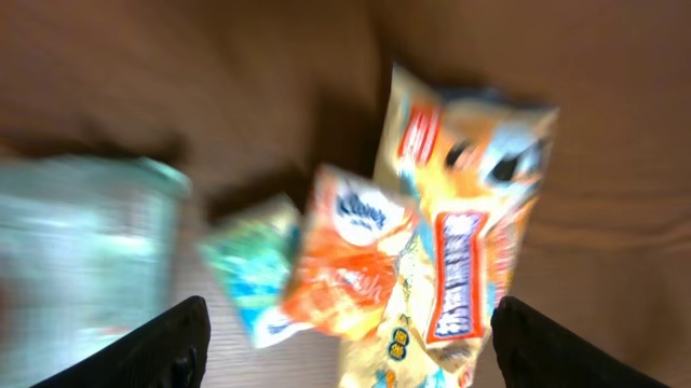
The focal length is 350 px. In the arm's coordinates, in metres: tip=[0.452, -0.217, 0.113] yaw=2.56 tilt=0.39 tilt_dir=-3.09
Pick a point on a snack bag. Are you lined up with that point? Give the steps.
Snack bag: at (361, 222)
Where the gripper would land: (300, 239)
Error right in the picture ~ 0.026 m
Error up in the picture ~ 0.008 m
Picture right, in the arm's axes = (cos(yaw), sin(yaw)) = (cos(2.56), sin(2.56)) = (-0.836, 0.549)
Picture up, in the arm's axes = (-sin(yaw), cos(yaw)) = (-0.549, -0.836)
Move = error right * picture right + error up * picture up = 0.026 * (-0.836, 0.549) + 0.008 * (-0.549, -0.836) = (-0.026, 0.008) m
New position = tip + move = (0.452, -0.217) + (-0.026, 0.008) = (0.426, -0.209) m
Length of the move = sqrt((-0.026)**2 + 0.008**2) = 0.027 m
Lined up (within 0.02 m)? 0.027 >= 0.02, so no
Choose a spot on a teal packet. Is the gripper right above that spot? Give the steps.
Teal packet: at (248, 248)
Where the gripper would land: (300, 239)
Error right in the picture ~ -0.021 m
Error up in the picture ~ -0.012 m
Picture right, in the arm's axes = (cos(yaw), sin(yaw)) = (cos(2.56), sin(2.56)) = (-0.836, 0.549)
Picture up, in the arm's axes = (-sin(yaw), cos(yaw)) = (-0.549, -0.836)
Move = error right * picture right + error up * picture up = -0.021 * (-0.836, 0.549) + (-0.012) * (-0.549, -0.836) = (0.024, -0.001) m
New position = tip + move = (0.452, -0.217) + (0.024, -0.001) = (0.476, -0.218) m
Length of the move = sqrt(0.024**2 + (-0.001)**2) = 0.024 m
Lined up (within 0.02 m)? 0.024 >= 0.02, so no
